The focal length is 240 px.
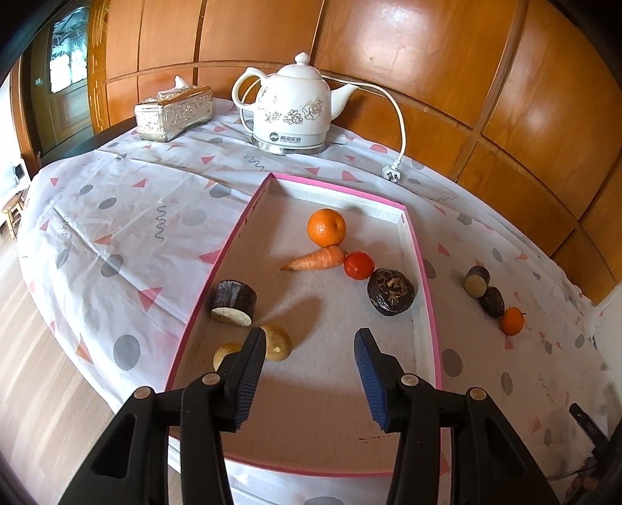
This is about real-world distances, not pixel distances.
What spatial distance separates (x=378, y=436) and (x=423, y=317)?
111 mm

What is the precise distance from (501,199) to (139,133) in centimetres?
85.9

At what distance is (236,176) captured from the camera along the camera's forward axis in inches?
12.59

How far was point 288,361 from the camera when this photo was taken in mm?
171

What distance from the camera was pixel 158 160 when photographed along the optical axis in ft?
1.103

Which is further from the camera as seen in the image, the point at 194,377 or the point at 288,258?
the point at 288,258

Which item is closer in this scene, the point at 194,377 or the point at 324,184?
the point at 194,377

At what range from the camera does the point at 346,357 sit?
18.1 cm

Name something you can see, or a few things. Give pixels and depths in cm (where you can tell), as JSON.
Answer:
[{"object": "small orange fruit", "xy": [512, 321]}, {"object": "tomato", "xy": [359, 265], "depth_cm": 21.9}, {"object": "pink-rimmed tray", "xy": [424, 280], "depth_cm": 21.4}]

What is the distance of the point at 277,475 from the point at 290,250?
0.668 ft

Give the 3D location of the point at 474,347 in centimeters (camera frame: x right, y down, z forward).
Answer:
(18.7, 8.7, 21.2)

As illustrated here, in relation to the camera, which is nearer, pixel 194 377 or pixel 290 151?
pixel 194 377

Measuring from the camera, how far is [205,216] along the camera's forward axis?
25.9 cm

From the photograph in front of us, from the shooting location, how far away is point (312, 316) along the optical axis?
199 mm

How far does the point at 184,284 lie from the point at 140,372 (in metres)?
0.089

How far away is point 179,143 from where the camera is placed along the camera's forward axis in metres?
0.381

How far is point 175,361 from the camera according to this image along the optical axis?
0.416 feet

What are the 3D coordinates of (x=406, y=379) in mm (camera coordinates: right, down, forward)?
(35, 39, 74)
